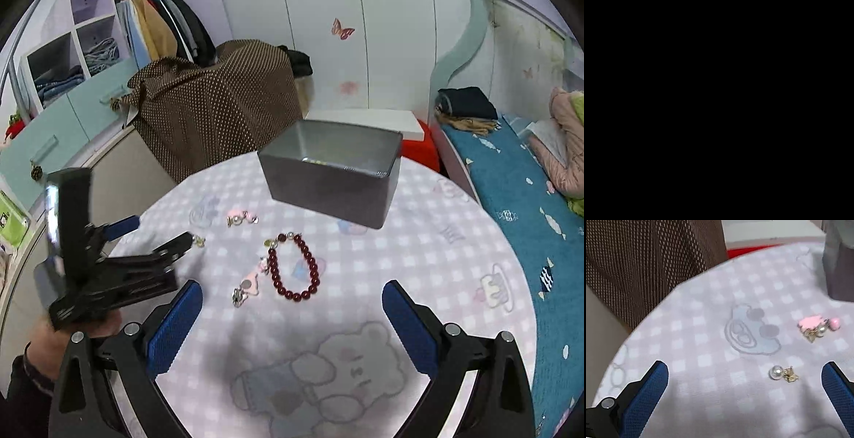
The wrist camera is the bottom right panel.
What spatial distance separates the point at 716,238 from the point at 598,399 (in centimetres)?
77.7

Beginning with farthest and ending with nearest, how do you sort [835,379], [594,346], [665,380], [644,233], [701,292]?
[594,346], [644,233], [701,292], [665,380], [835,379]

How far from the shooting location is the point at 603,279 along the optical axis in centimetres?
64.4

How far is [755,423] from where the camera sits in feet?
0.416

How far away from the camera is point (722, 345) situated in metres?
0.176

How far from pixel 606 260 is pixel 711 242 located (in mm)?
416

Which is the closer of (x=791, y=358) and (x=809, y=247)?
(x=791, y=358)

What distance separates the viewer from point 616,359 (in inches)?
7.24

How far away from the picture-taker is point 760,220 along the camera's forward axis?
1.138 m

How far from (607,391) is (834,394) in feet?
0.622

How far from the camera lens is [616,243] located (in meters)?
0.517

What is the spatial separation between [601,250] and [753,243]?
760 mm

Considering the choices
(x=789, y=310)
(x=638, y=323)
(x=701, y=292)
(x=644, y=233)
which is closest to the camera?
(x=789, y=310)

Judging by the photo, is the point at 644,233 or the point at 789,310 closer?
the point at 789,310

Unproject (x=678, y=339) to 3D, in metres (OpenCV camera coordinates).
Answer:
(-0.042, 0.011, 0.189)

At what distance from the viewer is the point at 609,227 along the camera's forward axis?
0.472 m

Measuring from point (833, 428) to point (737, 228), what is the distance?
121.3 cm

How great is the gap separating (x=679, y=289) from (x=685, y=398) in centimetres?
14.0

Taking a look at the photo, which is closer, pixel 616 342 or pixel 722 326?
pixel 722 326

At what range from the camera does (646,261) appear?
551 millimetres

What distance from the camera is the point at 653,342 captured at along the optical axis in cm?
19.1

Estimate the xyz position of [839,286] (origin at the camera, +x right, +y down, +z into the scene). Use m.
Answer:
(0.123, -0.042, 0.170)

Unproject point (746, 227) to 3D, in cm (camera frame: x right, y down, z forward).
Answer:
(15.6, -63.4, 108.7)
